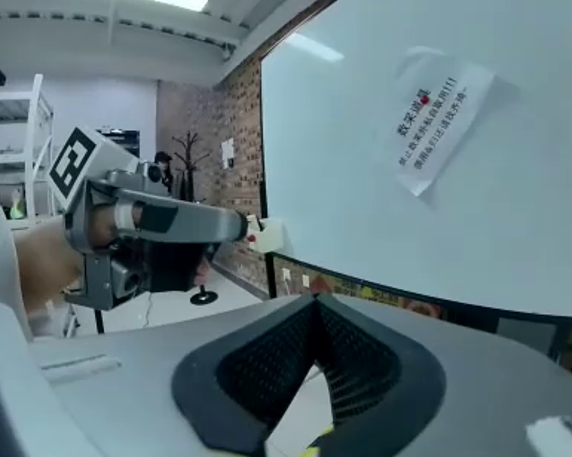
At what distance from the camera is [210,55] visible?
2206 mm

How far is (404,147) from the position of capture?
1.389 feet

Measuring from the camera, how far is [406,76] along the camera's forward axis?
14.81 inches

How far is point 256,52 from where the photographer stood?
1773mm

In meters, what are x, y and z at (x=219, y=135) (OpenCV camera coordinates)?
(-0.843, -1.104, 2.582)

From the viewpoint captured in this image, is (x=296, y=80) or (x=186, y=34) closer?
(x=296, y=80)

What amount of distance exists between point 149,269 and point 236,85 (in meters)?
2.50

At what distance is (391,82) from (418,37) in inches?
4.75

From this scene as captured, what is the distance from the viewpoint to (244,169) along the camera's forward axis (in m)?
2.19

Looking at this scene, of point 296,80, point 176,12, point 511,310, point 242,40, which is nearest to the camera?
point 511,310

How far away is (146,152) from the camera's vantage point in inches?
170.47

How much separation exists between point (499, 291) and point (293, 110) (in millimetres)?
773

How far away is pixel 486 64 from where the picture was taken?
240 mm

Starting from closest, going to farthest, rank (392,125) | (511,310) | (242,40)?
(511,310) < (392,125) < (242,40)

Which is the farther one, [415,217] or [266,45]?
[266,45]

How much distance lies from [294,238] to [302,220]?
87 mm

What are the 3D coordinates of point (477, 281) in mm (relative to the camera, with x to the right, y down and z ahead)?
(367, 120, 351)

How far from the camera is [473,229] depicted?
0.34 meters

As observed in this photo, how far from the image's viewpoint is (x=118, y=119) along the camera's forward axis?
12.501 ft

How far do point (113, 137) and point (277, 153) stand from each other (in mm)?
4932

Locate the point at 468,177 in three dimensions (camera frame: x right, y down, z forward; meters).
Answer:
(0.340, -0.085, 0.330)

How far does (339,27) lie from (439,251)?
66.8cm

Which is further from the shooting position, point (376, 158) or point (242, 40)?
point (242, 40)
